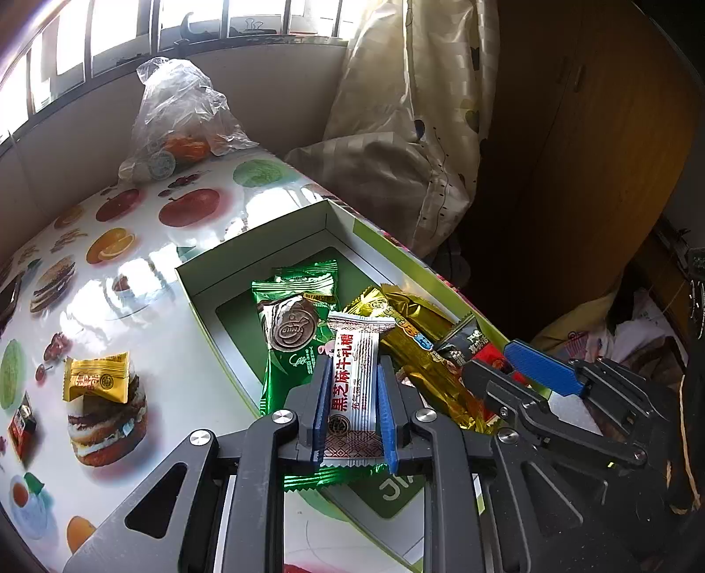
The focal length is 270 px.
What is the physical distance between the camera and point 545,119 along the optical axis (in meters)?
0.469

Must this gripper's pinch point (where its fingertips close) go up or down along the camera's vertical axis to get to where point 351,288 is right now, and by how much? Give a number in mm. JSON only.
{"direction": "up", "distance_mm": 41}

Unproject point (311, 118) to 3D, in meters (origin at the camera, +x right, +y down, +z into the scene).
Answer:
(-0.094, -0.426, 0.547)

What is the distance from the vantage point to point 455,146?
0.467 m

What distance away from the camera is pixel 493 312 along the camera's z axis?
864 millimetres

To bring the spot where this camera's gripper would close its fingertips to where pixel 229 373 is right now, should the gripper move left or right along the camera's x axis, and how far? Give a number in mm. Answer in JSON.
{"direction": "left", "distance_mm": 73}

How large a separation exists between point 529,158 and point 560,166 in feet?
0.310

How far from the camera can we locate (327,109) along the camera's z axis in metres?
0.551

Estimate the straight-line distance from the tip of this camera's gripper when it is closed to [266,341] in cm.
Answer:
4.5

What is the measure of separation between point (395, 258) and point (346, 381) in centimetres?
12.6

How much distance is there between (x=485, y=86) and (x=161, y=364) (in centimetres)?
66.7

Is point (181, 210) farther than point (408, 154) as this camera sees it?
No

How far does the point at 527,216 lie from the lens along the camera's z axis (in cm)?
67.2

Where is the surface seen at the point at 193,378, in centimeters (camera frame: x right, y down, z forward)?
(-10.7, 5.6, 15.6)

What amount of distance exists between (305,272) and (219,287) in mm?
72

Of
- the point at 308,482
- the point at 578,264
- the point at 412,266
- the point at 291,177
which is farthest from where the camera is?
the point at 578,264

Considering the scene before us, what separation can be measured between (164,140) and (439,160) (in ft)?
1.638

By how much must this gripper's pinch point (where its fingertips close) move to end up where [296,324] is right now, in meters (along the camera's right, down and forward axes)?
(-0.029, -0.019, 0.016)

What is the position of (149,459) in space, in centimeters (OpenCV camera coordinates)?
(-13.0, 10.5, 11.4)

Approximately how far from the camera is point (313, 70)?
459mm

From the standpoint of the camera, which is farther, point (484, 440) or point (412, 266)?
point (412, 266)

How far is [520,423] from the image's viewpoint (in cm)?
8.4

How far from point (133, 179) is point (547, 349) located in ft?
3.557

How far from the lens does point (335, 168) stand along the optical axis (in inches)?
20.68

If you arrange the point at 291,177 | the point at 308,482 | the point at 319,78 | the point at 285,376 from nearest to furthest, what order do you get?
the point at 308,482 → the point at 285,376 → the point at 291,177 → the point at 319,78

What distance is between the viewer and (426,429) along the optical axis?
71 millimetres
